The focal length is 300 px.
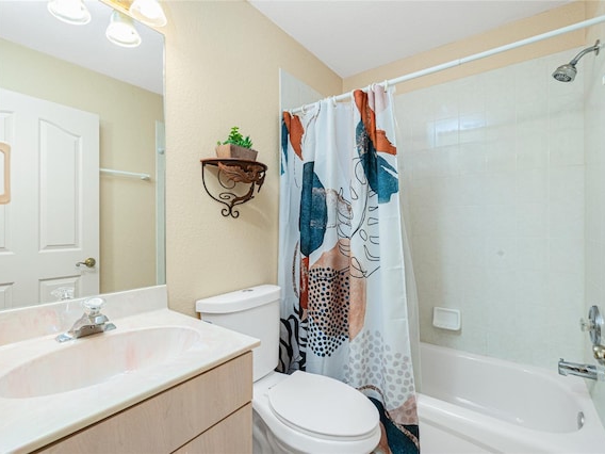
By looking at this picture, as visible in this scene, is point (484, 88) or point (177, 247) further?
point (484, 88)

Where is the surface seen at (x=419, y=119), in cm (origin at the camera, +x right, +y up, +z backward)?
(80, 73, -206)

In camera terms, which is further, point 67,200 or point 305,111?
point 305,111

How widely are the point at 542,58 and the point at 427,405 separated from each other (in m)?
1.91

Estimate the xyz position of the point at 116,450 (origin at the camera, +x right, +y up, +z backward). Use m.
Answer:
(-0.37, -0.44, -0.62)

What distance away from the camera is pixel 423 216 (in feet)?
6.66

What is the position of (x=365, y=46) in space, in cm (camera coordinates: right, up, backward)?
(42, 118, -198)

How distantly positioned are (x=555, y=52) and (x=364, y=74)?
1.16 metres

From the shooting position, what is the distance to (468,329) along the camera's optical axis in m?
1.87

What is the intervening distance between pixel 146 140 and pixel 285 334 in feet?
4.00

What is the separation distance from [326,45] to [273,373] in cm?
198

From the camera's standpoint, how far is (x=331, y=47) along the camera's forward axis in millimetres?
2001

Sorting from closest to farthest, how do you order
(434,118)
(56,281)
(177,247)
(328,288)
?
(56,281) < (177,247) < (328,288) < (434,118)

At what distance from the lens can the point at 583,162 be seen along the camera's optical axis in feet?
5.06

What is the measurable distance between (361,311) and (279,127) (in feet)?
3.75

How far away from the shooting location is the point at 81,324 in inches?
37.1

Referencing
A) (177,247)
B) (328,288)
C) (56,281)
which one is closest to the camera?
(56,281)

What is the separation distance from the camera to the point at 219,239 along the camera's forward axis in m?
1.47

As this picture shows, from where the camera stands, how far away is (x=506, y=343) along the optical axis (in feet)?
5.76

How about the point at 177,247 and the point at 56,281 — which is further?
the point at 177,247

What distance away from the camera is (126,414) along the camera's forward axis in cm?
63

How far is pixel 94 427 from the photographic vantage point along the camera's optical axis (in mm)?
582

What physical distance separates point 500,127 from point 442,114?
353 mm
